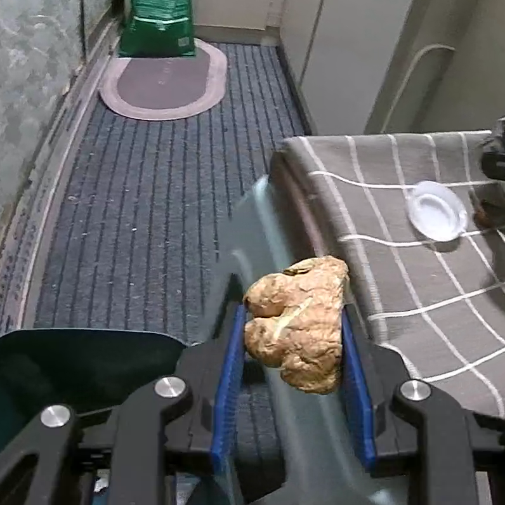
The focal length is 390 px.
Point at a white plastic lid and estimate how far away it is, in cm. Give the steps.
Location: (437, 209)
Opposite edges: (411, 187), (461, 237)
Size in the image = sqrt((461 - 411)^2 + (237 - 187)^2) = 71 px
Physical size: about 4.5 cm
Distance = focal length * physical size / size in the image = 390 * 4.5 / 71 = 24.7 cm
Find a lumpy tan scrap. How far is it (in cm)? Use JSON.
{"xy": [299, 330], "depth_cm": 11.1}
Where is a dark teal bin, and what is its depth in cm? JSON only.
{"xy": [72, 367], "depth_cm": 32.9}
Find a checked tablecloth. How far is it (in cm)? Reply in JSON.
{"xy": [472, 297], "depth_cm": 19.7}
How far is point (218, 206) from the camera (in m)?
0.81
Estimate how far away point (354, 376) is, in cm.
8.8
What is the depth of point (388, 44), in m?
0.58
